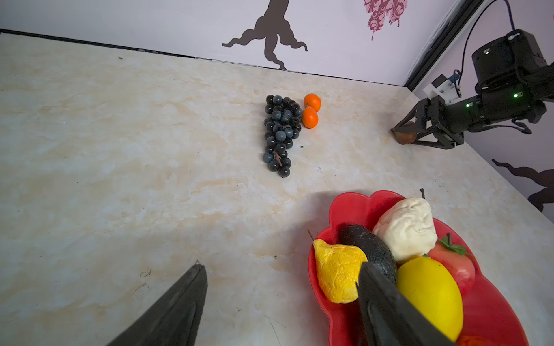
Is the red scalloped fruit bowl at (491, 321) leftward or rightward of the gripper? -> My answer: right.
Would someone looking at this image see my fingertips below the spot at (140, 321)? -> No.
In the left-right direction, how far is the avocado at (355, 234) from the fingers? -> Probably 9.6 centimetres to the right.
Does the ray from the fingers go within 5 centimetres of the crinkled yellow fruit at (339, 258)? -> No.
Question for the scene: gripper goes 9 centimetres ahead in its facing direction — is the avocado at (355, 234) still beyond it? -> Yes.
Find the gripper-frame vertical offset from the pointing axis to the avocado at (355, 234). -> In the gripper's frame, the vertical correction needed to align with the avocado at (355, 234) is 9.5 centimetres down.
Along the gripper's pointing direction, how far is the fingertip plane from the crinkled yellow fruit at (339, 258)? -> 7.2 centimetres ahead.
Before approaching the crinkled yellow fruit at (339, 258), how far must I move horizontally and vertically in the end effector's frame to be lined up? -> To line the gripper up with the crinkled yellow fruit at (339, 258) in its own frame, it should move 6.1 centimetres to the right and 7.8 centimetres down.
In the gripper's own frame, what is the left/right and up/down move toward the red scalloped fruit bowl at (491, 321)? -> Shift 25.8 centimetres to the right and 17.7 centimetres down.
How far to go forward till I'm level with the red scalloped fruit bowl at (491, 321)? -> 6.7 centimetres ahead.
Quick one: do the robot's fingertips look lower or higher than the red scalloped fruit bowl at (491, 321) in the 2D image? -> The robot's fingertips are higher in the 2D image.
